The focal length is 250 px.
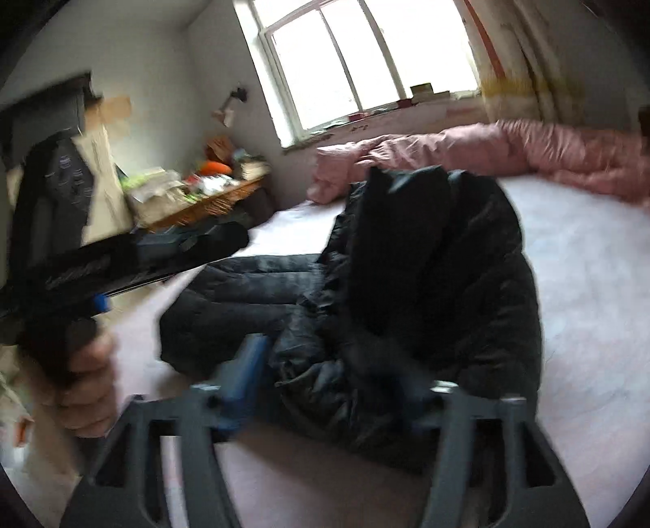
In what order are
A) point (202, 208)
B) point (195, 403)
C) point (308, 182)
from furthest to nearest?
point (308, 182) → point (202, 208) → point (195, 403)

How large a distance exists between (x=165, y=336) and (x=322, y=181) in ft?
2.945

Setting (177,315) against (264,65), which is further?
(264,65)

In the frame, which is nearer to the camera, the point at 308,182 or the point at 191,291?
the point at 191,291

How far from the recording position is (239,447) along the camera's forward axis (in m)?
0.170

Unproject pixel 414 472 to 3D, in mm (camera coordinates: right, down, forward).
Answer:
(61, 132, 120)

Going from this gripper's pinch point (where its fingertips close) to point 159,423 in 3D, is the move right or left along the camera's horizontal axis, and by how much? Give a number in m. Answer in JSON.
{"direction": "left", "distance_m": 0.053}

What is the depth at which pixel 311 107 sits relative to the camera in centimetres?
138.5

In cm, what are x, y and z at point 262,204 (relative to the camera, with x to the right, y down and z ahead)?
(-41.6, -47.1, 160.9)

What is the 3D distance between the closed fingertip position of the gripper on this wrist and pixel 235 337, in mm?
128

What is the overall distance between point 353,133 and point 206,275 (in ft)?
4.038

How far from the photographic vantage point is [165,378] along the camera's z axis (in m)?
0.275

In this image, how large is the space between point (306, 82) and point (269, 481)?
6.024ft

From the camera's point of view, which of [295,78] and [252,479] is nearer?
[252,479]

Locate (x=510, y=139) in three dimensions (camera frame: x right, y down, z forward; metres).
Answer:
(0.703, -0.509, 0.649)

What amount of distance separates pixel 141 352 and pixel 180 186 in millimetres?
1083

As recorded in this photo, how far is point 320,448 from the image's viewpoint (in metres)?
0.158

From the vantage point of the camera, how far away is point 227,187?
1337 mm

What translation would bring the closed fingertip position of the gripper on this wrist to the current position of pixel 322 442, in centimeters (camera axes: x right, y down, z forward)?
(-0.3, 9.4, 3.4)

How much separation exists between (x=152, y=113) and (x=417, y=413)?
2080mm

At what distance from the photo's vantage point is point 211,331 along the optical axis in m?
0.234

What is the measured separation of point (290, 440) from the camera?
17.1 centimetres

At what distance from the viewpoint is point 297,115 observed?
1445 mm

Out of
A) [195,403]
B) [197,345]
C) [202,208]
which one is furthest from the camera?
[202,208]

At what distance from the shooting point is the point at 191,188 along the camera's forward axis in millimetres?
1224

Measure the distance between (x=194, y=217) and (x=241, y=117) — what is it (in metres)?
0.860

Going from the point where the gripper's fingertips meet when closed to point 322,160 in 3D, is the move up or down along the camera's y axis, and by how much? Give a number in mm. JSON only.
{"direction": "up", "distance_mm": 502}
